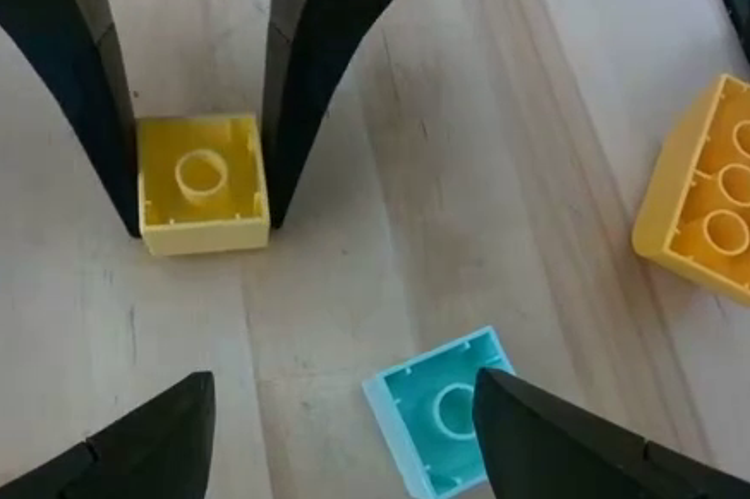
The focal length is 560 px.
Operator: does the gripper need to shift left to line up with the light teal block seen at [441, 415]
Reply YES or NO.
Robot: NO
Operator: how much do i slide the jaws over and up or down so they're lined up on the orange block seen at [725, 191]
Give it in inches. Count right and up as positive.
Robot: (4.2, 1.2)
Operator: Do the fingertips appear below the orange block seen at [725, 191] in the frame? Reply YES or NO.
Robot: YES
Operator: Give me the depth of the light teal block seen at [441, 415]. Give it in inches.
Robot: 5.2
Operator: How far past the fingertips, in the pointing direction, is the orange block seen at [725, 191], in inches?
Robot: 2.2
